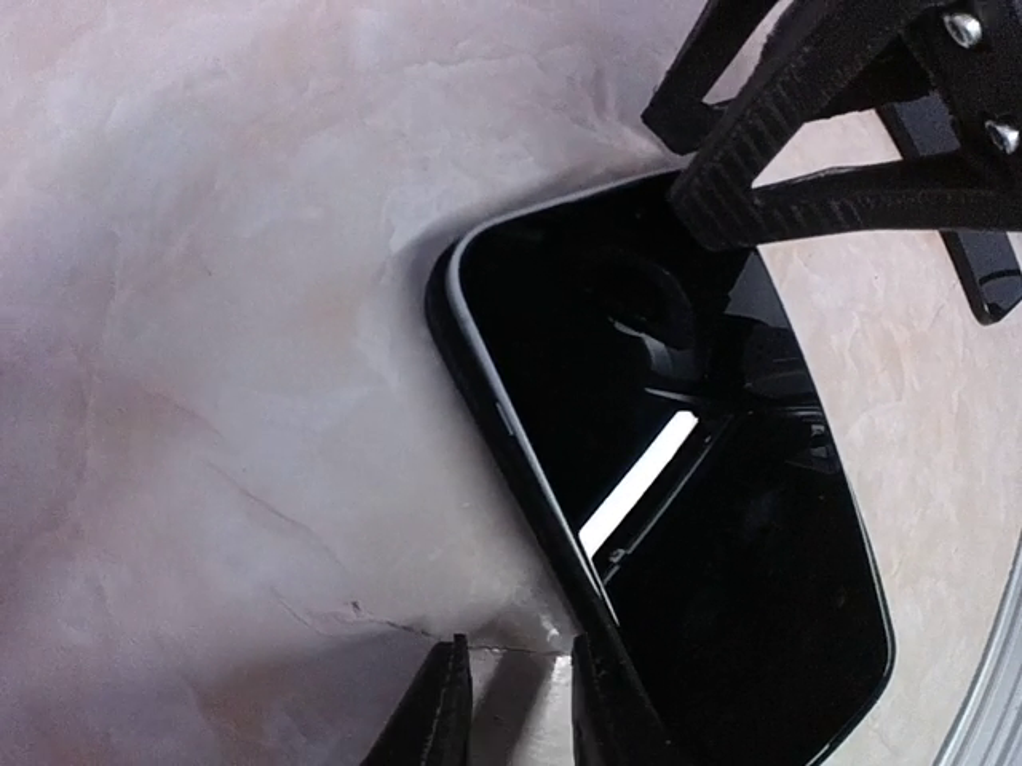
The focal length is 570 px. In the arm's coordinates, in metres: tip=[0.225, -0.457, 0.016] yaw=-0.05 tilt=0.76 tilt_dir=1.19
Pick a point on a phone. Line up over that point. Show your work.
Phone: at (717, 527)
Where the gripper would land: (506, 653)
Error right in the picture ≈ 0.046 m
Error up in the picture ≈ 0.023 m
Picture right, in the arm's axes = (cos(yaw), sin(yaw)) = (cos(-0.05), sin(-0.05)) = (0.999, -0.050)
Picture up, in the arm's axes = (-sin(yaw), cos(yaw)) = (0.050, 0.999)
Move = error right · picture right + error up · picture up = 0.046 · (0.999, -0.050) + 0.023 · (0.050, 0.999) = (0.047, 0.021) m
Goal = tip + move = (0.225, -0.457) + (0.047, 0.021) = (0.272, -0.436) m
Distance to move = √(0.047² + 0.021²) = 0.051 m
Lined up before moving (within 0.02 m)? 0.051 ≥ 0.02, so no
